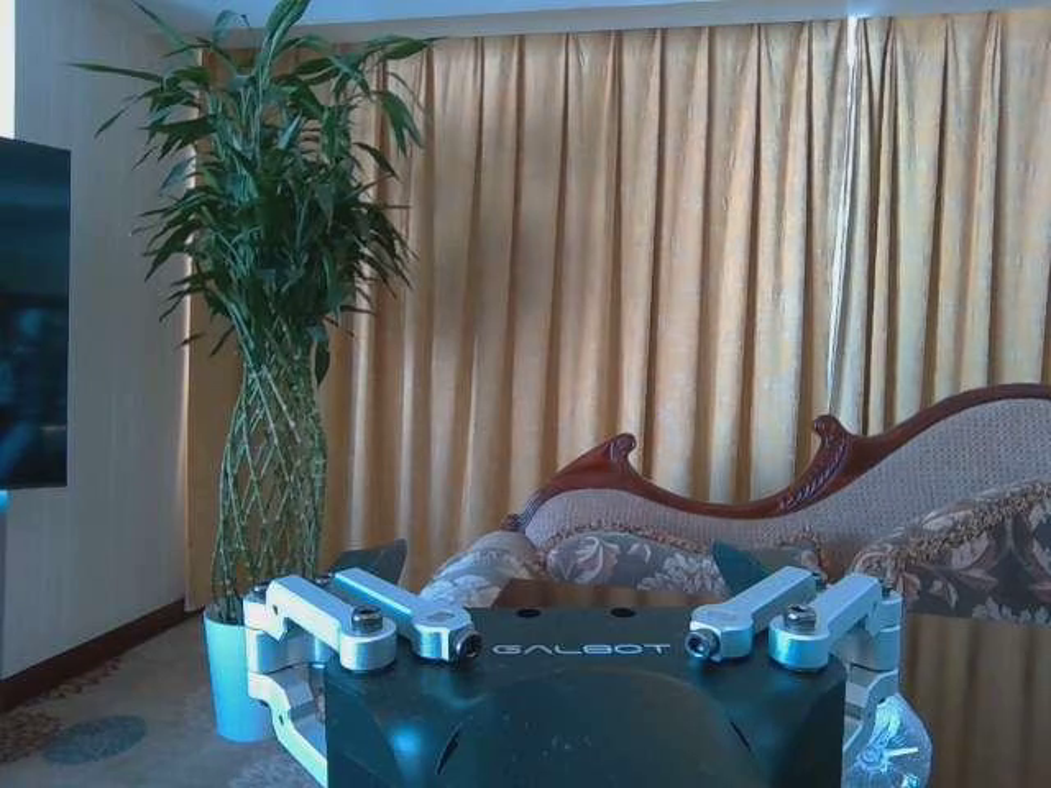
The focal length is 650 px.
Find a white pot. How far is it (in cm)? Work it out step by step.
Pixel: (232, 688)
Opposite edges: (226, 623), (245, 743)
Size in the image = √((245 − 226)² + (743 − 623)²) = 121 px
True size ≈ 35.2 cm
Distance = focal length × true size / size in the image = 650 × 35.2 / 121 = 189.1 cm
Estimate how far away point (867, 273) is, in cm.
225.2
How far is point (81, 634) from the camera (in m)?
2.186
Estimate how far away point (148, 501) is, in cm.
246.8
